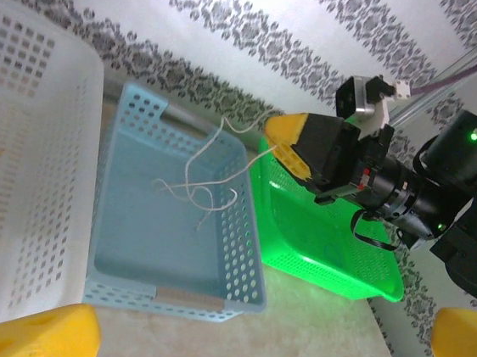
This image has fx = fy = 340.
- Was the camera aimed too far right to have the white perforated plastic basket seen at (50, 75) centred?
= yes
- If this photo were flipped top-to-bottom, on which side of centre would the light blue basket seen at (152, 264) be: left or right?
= left
